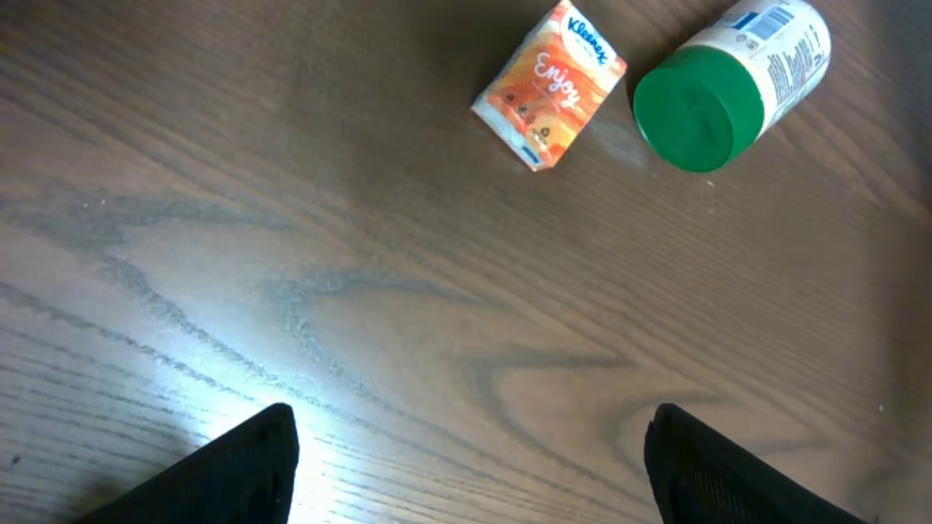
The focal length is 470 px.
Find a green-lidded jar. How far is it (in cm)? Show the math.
Location: (725, 86)
Opposite edges: (698, 34), (770, 124)
Apparent span = √((770 − 698)² + (124 − 34)²) = 115 px
Real span ≈ 6.1 cm
Distance = focal length × real span ÷ apparent span = 470 × 6.1 ÷ 115 = 24.9 cm
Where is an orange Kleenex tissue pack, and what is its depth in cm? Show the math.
Location: (555, 82)
Opposite edges: (507, 142), (596, 30)
Apparent span = √((596 − 507)² + (142 − 30)²) = 143 px
Real span ≈ 7.4 cm
Distance = focal length × real span ÷ apparent span = 470 × 7.4 ÷ 143 = 24.3 cm
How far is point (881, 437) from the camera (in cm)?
36.9
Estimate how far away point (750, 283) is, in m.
0.323
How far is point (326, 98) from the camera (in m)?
0.237
